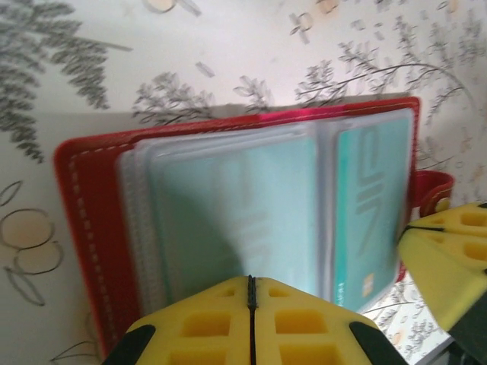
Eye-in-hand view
to reach the red card holder near column 85, row 160 the gripper should move how much each direction in its frame
I need it in inches.
Left: 1.6 inches, up: 1.8 inches, back: 0.1 inches

The gripper needs to line up with the teal credit card near column 373, row 152; what side-to-side move does that take? I need it in inches.
Right: 2.0 inches

In the end effector frame, what up/down move lines me up with the teal credit card near column 373, row 152? I need it in inches.
Up: 1.2 inches

Please report the distance between the lens and the teal credit card near column 373, row 152. I need it in inches.
Approx. 4.8 inches

